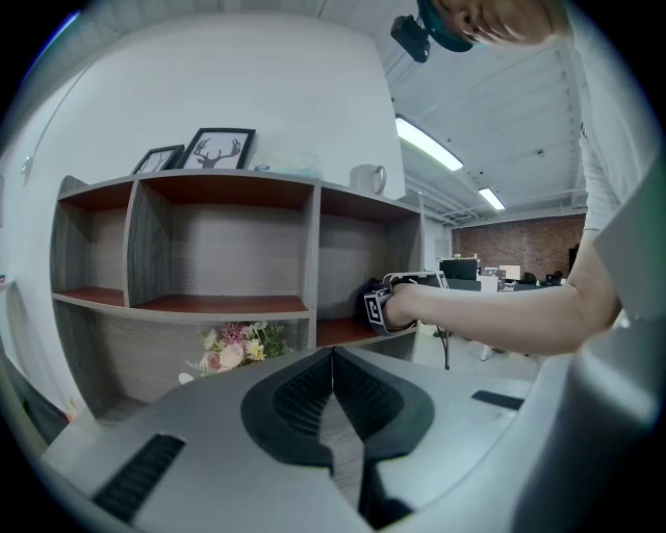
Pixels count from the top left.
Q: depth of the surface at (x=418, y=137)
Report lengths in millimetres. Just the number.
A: 1235
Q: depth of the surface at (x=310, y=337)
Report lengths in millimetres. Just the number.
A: 248
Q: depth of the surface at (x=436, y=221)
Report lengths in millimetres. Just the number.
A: 4344
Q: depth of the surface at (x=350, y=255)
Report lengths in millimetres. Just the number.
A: 414
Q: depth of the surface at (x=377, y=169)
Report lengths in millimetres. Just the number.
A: 318
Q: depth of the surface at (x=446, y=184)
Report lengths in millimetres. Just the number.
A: 2552
